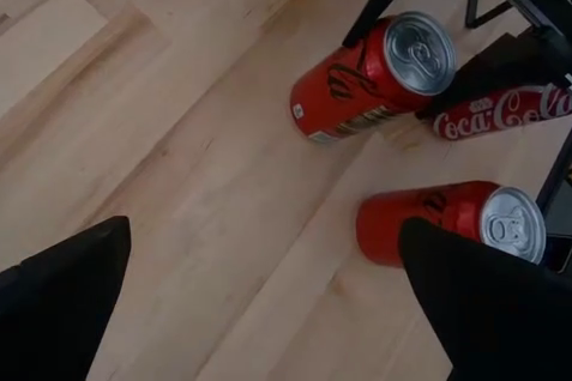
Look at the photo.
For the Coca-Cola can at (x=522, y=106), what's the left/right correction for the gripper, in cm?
Right: 21.3 cm.

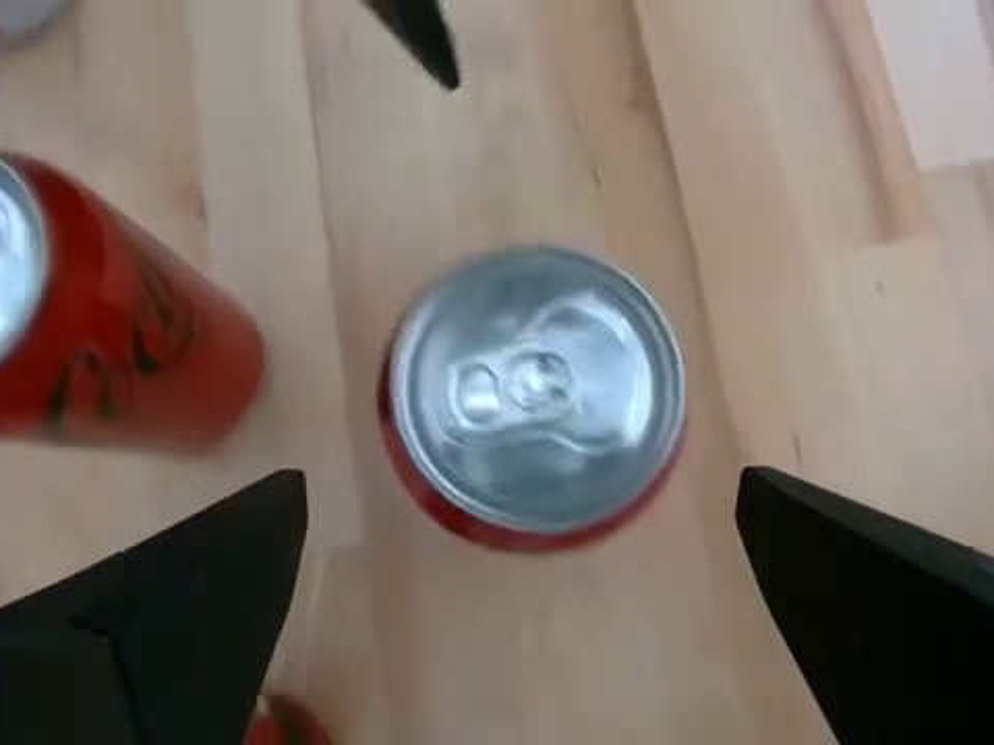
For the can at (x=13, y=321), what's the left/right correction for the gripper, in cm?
Left: 9.9 cm.

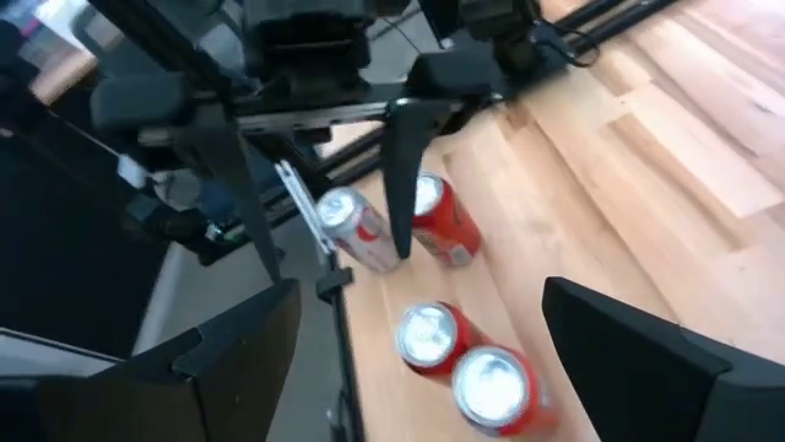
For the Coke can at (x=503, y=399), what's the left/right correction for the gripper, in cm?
Right: 6.9 cm.

